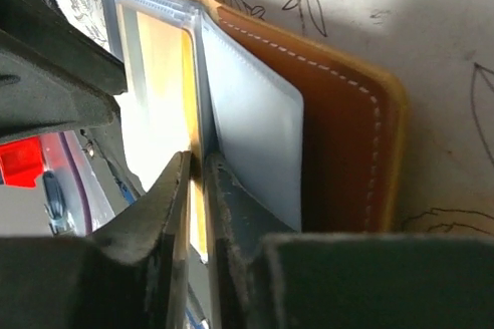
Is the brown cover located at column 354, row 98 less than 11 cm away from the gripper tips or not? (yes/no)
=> yes
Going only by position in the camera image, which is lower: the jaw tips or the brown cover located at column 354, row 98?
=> the jaw tips
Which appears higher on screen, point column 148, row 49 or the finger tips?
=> point column 148, row 49
